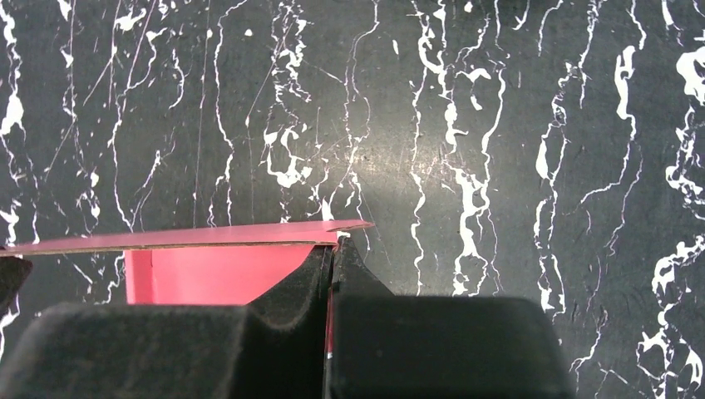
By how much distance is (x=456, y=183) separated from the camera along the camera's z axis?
0.257 meters

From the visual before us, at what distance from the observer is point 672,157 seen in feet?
0.864

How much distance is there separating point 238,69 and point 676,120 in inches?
12.56

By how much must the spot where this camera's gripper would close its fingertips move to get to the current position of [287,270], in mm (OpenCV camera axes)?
(-37, 28, 98)

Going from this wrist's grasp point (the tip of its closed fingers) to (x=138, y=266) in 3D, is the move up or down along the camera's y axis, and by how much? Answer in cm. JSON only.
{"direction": "down", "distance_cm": 2.4}

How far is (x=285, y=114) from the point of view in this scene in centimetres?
25.0

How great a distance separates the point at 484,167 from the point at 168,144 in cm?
22.2

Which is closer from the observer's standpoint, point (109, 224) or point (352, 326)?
point (352, 326)

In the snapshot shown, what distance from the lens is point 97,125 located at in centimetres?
24.5

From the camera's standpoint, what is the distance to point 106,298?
9.80 inches

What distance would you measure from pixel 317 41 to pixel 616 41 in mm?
216

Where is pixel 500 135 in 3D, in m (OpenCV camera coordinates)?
(0.106, -0.049, 0.257)

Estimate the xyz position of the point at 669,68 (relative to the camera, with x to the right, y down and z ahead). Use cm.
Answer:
(23.1, -9.8, 26.1)

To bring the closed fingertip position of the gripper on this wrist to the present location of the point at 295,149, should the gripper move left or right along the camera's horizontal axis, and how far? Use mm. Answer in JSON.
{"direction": "left", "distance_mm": 32}

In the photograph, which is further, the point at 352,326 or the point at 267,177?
the point at 267,177

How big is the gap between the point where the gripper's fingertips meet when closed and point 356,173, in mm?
112

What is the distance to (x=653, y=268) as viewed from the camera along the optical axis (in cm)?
26.5

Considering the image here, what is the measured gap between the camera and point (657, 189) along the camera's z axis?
0.864 feet

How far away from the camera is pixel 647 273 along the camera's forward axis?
26.5 centimetres

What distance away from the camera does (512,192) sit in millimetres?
259

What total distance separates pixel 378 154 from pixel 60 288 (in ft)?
0.788

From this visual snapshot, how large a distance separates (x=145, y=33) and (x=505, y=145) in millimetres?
263

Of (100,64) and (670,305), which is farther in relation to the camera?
(670,305)

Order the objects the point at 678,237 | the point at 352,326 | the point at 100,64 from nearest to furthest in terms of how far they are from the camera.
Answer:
1. the point at 352,326
2. the point at 100,64
3. the point at 678,237

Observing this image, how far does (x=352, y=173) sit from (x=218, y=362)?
0.742 ft

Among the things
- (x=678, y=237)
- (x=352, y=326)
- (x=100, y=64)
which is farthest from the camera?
(x=678, y=237)

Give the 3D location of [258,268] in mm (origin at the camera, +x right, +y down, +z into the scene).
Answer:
(-65, 45, 246)
